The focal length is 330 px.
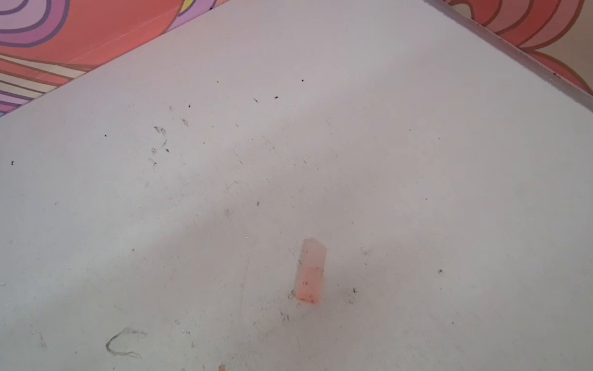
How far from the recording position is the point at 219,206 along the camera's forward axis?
0.267m

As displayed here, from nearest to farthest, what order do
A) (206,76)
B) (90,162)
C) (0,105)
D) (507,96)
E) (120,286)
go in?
(120,286), (507,96), (90,162), (206,76), (0,105)

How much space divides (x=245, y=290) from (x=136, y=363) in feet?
0.282

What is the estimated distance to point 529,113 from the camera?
0.883 feet

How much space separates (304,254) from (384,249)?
0.181 ft

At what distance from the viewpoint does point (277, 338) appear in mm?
206

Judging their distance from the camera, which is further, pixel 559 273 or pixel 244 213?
pixel 244 213

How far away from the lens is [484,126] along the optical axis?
10.63 inches

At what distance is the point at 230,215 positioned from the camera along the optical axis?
0.855 feet

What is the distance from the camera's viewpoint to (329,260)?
0.228 metres

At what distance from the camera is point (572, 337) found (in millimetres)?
186

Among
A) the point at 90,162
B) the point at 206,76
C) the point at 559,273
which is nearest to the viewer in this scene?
the point at 559,273

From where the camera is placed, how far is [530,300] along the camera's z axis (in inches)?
7.84

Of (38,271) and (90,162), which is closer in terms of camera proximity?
(38,271)

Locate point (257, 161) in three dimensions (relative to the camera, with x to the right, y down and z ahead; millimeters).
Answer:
(-35, -19, 286)

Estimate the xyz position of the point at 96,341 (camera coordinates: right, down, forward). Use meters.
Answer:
(-0.144, 0.105, 0.221)

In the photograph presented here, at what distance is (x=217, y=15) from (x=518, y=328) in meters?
0.422

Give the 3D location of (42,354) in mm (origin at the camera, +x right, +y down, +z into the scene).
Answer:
(-186, 115, 221)

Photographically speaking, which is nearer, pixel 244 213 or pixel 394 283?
pixel 394 283

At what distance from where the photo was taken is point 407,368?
188mm

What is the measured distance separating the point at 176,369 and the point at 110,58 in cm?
40.0

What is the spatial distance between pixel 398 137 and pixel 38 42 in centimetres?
43.4

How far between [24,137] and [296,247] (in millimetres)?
343
